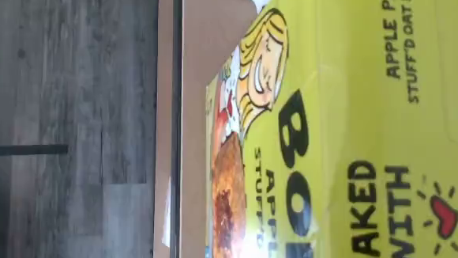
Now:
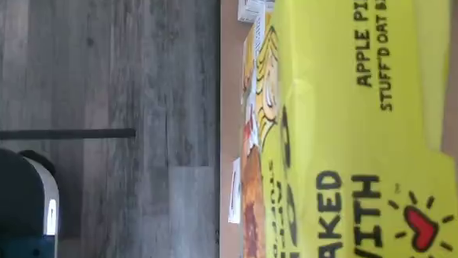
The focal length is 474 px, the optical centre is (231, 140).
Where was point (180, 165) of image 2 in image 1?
[115, 182]
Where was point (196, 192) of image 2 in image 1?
[132, 211]
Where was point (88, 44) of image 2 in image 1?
[19, 56]
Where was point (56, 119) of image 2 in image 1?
out of view
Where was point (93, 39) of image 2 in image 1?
[25, 50]
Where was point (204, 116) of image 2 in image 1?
[142, 131]
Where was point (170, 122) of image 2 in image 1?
[105, 137]
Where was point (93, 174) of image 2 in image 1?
[21, 193]
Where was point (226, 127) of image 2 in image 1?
[162, 143]
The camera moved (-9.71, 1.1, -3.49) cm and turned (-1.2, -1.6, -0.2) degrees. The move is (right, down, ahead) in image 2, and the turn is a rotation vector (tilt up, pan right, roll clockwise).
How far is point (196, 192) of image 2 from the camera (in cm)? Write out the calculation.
Match in image 1: (132, 211)
Lens distortion: small
Corrected for the turn = (132, 211) rotated by (1.2, 1.6, 0.2) degrees = (146, 200)
Shift in x = 146 - 196 = -50 px
Pixels from centre = 146 - 231 = -85 px
Depth = (focal length * move right - pixels from centre * move ahead) / shift = (474 * (-9.71) - (-85) * (-3.49)) / (-50) = (-4602.54 - 296.65) / (-50) = -4899.19 / (-50) = 98.0 cm
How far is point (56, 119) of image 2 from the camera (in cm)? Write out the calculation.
Match in image 1: out of view, so can't triangulate
Depth ~ 97.7 cm
